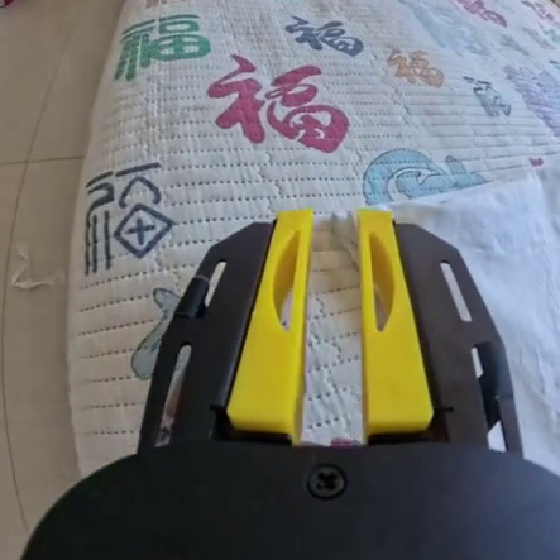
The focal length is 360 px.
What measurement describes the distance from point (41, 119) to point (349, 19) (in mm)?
879

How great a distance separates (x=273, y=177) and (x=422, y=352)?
20.0 centimetres

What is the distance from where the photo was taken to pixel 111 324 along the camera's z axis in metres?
0.203

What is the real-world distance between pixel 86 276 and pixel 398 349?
209mm

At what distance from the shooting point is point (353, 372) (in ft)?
0.669

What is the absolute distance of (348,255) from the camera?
23.5cm

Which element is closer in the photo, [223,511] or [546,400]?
[223,511]

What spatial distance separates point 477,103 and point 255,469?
43.6 cm

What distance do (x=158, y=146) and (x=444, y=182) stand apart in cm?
24.6

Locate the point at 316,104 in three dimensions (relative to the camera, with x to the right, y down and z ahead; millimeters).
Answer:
(30, -157, 291)

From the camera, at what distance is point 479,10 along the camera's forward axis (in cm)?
48.5

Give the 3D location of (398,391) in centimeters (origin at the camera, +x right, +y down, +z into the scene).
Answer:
(2.3, 2.3, 6.9)

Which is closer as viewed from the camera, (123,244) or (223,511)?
(223,511)

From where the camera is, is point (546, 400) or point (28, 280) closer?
point (546, 400)

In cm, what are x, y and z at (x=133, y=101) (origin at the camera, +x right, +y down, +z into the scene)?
(-12.9, -14.2, 26.3)

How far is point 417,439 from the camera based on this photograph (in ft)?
0.214

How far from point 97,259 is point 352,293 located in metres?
0.165

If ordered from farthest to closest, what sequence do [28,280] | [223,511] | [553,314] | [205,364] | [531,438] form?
[28,280] → [553,314] → [531,438] → [205,364] → [223,511]

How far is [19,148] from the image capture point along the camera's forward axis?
0.760 metres

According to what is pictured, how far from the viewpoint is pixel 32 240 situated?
69.7cm

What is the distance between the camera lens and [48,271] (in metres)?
0.686

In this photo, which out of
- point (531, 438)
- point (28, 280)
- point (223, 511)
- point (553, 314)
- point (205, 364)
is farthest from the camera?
point (28, 280)

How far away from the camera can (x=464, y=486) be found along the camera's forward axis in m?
0.049
